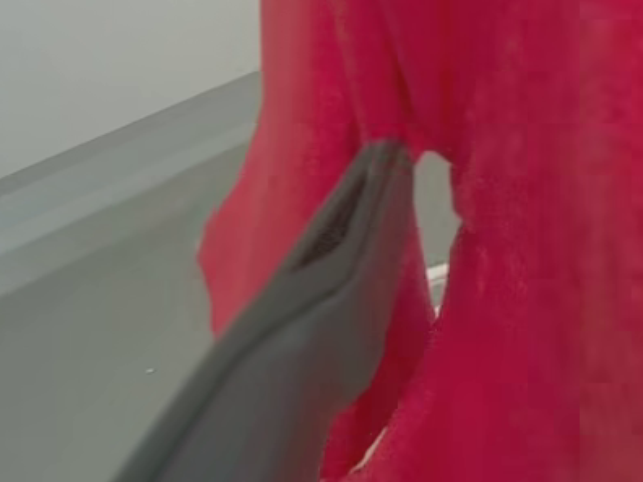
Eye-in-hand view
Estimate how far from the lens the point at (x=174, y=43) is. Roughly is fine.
31 inches
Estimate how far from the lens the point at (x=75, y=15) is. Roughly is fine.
29 inches
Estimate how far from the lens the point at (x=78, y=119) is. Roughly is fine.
31 inches
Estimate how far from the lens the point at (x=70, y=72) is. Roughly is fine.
30 inches
